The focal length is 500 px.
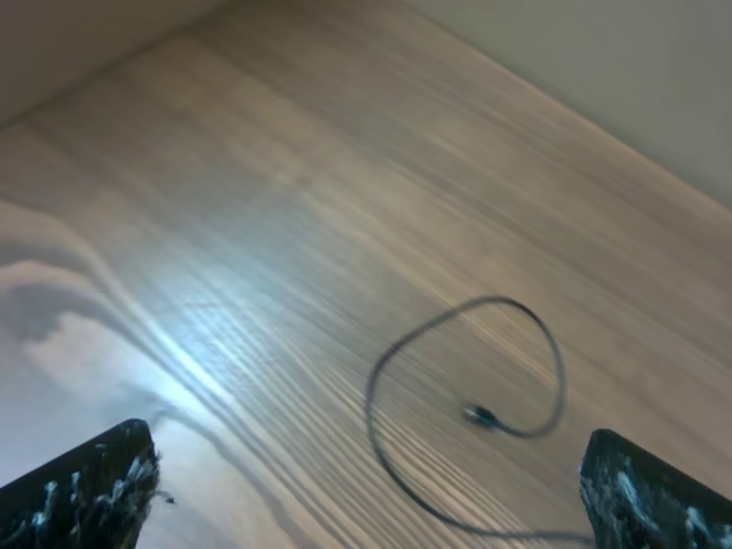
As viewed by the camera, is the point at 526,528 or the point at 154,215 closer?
the point at 526,528

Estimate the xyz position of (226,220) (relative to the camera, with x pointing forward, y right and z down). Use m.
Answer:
(0.499, -0.140, -0.054)

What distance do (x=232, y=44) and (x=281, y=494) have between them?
0.529 m

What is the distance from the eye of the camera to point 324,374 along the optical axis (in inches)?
17.30

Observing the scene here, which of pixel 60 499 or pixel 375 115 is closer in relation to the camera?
pixel 60 499

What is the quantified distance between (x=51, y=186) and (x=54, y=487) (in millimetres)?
507

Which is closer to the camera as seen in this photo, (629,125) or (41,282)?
(41,282)

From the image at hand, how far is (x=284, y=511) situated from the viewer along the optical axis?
0.382 meters

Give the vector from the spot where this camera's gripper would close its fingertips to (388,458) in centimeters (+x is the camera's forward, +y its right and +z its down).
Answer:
(31.8, 1.8, 12.0)

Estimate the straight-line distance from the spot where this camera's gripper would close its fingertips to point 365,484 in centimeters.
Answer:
33.5

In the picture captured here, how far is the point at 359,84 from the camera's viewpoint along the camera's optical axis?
24.74 inches

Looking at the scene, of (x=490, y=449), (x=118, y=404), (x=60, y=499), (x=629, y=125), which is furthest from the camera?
(x=629, y=125)

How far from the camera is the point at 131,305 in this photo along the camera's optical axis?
0.440 m

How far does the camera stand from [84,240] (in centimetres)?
46.4

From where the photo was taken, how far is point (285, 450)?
403mm

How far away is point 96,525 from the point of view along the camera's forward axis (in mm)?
80

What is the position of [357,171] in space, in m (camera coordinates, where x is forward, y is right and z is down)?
(0.558, -0.009, -0.116)

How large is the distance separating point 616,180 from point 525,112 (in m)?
0.149

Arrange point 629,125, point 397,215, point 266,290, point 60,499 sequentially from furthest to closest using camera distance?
point 629,125, point 397,215, point 266,290, point 60,499

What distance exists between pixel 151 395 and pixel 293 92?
38.5 cm

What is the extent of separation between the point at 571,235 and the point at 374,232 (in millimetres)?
232

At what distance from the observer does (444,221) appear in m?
0.544

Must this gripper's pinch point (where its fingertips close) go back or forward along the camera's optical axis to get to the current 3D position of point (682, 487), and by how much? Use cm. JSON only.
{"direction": "back", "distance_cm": 2.7}

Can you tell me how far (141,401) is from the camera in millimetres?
404

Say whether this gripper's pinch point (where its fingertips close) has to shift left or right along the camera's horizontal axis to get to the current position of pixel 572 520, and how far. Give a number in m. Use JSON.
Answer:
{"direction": "right", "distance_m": 0.175}

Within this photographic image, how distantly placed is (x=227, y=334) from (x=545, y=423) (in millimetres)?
300

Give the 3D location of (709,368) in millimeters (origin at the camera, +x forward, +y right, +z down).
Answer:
(511, 364, 99)
